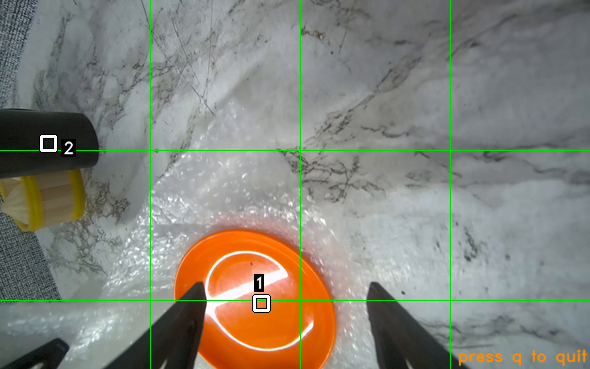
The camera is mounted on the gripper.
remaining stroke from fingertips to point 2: 0.192 m
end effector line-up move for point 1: 0.026 m to the left, then 0.102 m down
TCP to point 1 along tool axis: 0.066 m
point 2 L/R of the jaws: Left
